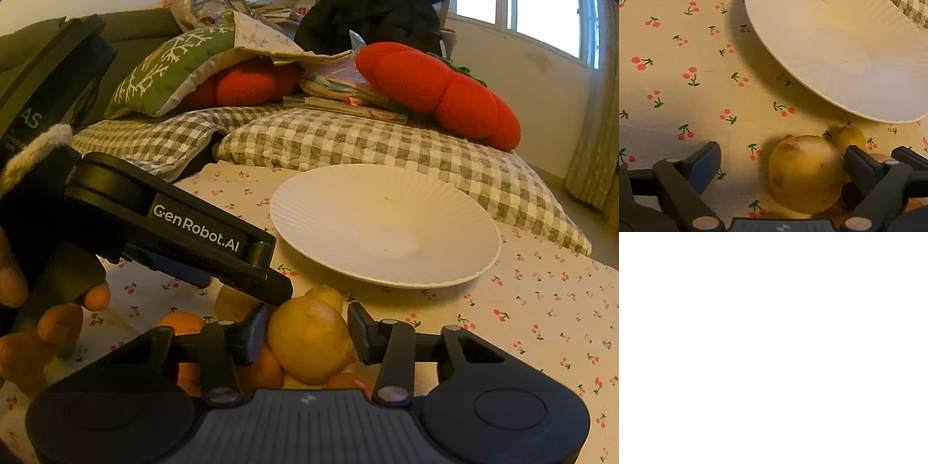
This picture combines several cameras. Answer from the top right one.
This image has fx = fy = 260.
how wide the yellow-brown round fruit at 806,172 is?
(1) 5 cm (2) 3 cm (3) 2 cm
(1)
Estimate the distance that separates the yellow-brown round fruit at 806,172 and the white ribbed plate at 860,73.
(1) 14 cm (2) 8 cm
(1)
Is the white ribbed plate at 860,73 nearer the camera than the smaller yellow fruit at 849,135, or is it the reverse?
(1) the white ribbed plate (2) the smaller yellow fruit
(2)
